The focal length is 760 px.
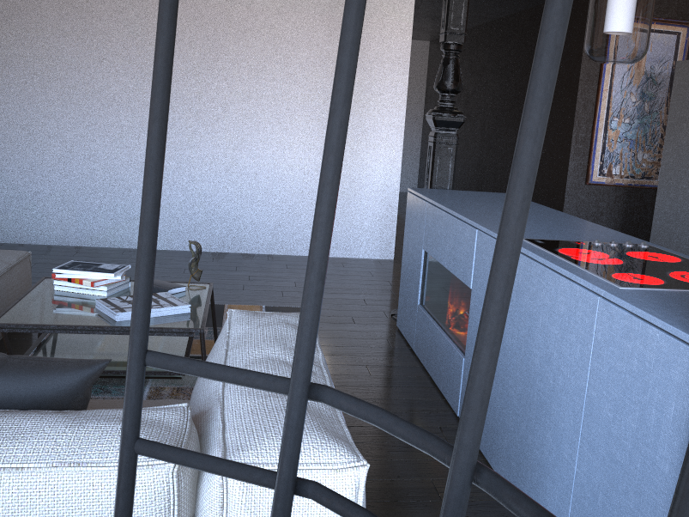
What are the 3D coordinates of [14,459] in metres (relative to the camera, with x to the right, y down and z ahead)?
(-0.55, 0.34, 1.29)

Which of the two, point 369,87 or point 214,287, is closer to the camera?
point 214,287

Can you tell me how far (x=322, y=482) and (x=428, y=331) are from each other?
8.15 ft

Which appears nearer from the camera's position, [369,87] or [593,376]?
[593,376]

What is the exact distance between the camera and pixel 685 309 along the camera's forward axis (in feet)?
5.93

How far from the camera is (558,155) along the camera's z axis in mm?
6924

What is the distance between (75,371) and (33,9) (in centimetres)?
515

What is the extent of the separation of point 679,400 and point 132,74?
17.6 feet

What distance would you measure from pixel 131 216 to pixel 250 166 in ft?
3.48

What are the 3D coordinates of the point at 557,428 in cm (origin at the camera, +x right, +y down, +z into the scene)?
(62, 50, 221)

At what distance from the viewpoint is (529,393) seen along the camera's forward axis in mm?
2427

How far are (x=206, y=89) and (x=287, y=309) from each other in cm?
233

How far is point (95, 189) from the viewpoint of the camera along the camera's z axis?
6229 millimetres

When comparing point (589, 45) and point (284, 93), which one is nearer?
point (589, 45)

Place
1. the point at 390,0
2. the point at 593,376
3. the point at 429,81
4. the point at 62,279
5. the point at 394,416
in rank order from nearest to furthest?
the point at 394,416 → the point at 593,376 → the point at 62,279 → the point at 390,0 → the point at 429,81

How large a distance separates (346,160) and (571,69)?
2.20m

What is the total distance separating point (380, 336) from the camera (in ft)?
14.3

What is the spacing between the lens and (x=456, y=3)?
14.4 feet

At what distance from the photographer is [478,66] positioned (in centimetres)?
947

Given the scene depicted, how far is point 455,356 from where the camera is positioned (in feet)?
10.8

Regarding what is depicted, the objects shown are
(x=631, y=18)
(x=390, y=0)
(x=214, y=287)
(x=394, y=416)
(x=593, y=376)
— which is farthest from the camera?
(x=390, y=0)

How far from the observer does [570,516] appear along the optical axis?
210 cm

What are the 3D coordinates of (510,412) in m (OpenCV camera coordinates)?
(0.57, 0.53, 2.59)
